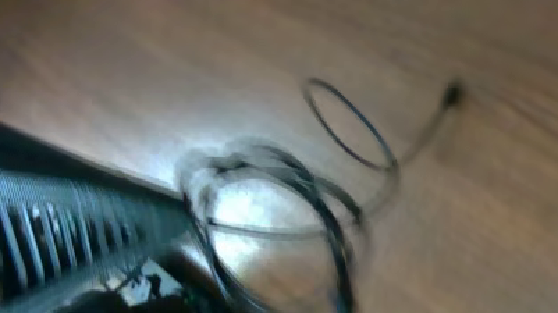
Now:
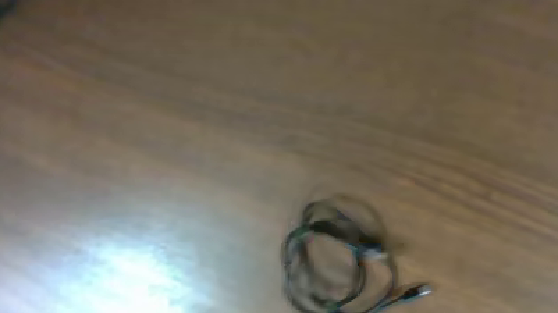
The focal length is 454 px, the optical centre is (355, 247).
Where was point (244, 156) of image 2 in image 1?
[346, 65]
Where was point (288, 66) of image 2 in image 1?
out of view
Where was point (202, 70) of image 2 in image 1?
out of view
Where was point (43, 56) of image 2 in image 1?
out of view
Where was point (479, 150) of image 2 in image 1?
out of view
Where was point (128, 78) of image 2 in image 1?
out of view
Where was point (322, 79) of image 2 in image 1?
out of view
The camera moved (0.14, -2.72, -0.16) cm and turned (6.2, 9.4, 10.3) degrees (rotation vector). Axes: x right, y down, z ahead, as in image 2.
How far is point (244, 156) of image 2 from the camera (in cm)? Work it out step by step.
Match in image 1: (346, 65)
Lens distortion: small
Corrected for the turn = (346, 65) rotated by (-6.2, -9.4, -10.3) degrees = (245, 127)
Shift in y = 127 − 156 = -29 px
Pixels from centre = 127 − 247 = -120 px
Depth = (focal length × move down − pixels from centre × move ahead) ÷ shift = (454 × (-2.72) − (-120) × (-0.16)) ÷ (-29) = (-1234.88 − 19.2) ÷ (-29) = -1254.08 ÷ (-29) = 43.2 cm
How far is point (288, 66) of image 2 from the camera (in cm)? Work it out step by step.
Match in image 1: out of view, so can't triangulate
Depth ≈ 39.9 cm
